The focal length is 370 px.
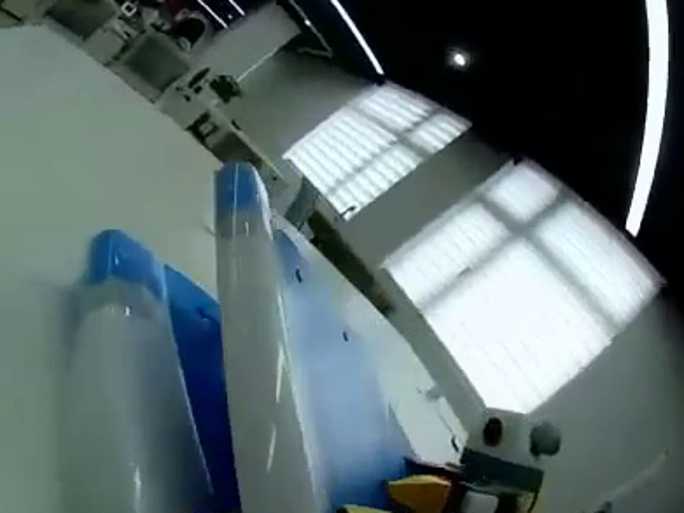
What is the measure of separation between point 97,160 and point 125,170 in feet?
0.157

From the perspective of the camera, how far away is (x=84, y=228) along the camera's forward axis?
23.2cm

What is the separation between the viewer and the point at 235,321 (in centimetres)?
11.1

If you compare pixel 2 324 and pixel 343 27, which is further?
pixel 343 27

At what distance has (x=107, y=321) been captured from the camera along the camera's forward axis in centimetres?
13.5

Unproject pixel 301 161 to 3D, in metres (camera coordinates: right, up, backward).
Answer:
(-0.477, 1.201, -4.548)

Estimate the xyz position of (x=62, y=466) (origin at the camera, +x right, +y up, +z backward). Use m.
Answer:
(-0.111, -0.078, -0.098)

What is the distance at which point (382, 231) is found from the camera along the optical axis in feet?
11.204

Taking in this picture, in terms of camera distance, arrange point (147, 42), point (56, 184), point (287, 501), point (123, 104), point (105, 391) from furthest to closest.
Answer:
point (147, 42) → point (123, 104) → point (56, 184) → point (105, 391) → point (287, 501)

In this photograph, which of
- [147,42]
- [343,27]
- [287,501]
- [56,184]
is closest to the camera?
[287,501]

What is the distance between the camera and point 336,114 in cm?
474.0

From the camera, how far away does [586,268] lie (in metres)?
2.403

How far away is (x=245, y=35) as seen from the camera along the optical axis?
5.067m

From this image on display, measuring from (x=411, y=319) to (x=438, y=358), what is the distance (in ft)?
1.275

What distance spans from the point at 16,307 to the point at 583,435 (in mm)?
2716

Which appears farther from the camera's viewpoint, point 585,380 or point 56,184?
point 585,380

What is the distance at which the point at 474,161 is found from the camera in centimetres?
333.4

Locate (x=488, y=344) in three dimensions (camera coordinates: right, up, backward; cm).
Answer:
(108.5, -58.8, -250.2)

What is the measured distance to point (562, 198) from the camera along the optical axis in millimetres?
2762

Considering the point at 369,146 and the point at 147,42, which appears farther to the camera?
the point at 369,146

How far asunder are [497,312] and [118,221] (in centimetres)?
270.7

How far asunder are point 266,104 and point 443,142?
340.3 cm

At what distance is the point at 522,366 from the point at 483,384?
1.019ft
